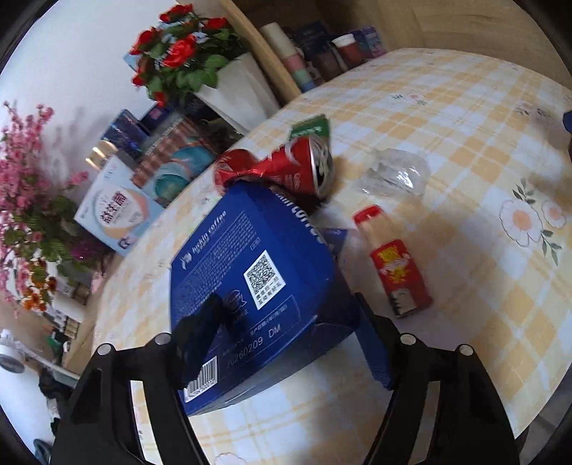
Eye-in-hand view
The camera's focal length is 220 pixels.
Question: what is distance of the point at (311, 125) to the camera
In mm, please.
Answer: 279 millimetres

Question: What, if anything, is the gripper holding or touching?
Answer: The gripper is touching a dark blue package with a QR code and a barcode.

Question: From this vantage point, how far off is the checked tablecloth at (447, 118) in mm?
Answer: 166 millimetres

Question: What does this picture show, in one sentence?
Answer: A black gripper reaches over a table with a checked cloth, where a dark blue package lies among other items and flowers stand at the back.

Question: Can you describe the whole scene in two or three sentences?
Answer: A table is covered with a pale yellow and white checked cloth decorated with flowers. A dark blue package with a QR code lies at the gripper, near a shiny red item, a clear plastic piece and a small red-labelled item. Boxes, red flowers in a white pot and pink flowers are farther back.

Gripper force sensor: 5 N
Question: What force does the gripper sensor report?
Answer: The gripper force sensor reports 5 N.

